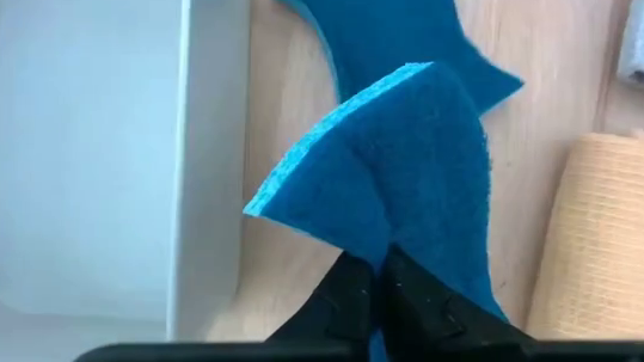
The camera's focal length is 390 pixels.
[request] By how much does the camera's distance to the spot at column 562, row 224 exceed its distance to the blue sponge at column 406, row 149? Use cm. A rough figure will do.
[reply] 6
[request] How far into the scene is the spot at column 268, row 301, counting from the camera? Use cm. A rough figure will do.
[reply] 20
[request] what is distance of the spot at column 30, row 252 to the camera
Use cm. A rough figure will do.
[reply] 20
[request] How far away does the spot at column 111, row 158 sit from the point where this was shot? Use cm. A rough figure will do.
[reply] 20
